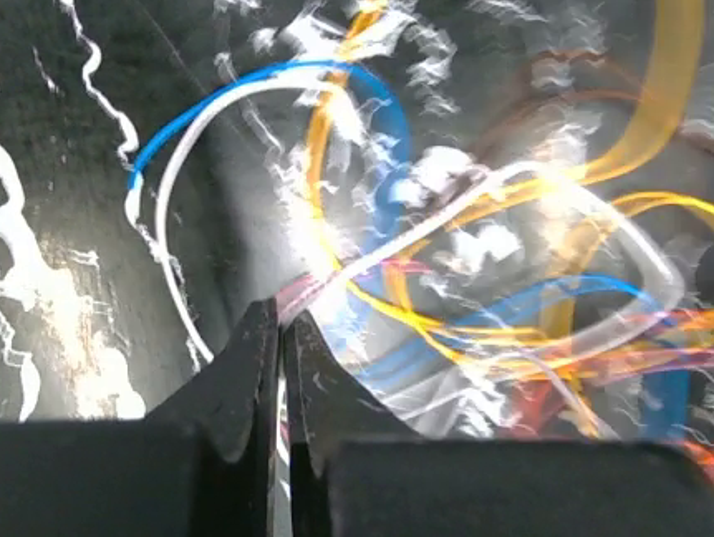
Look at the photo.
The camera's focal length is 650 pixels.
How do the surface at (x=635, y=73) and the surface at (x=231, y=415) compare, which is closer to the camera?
the surface at (x=231, y=415)
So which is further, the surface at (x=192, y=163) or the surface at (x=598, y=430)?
the surface at (x=598, y=430)
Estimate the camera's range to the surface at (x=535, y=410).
~23.3 cm
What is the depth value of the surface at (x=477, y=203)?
~21.0 cm
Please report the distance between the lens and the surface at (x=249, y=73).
~18.4 cm
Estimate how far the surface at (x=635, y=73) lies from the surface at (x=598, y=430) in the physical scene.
~12.4 cm
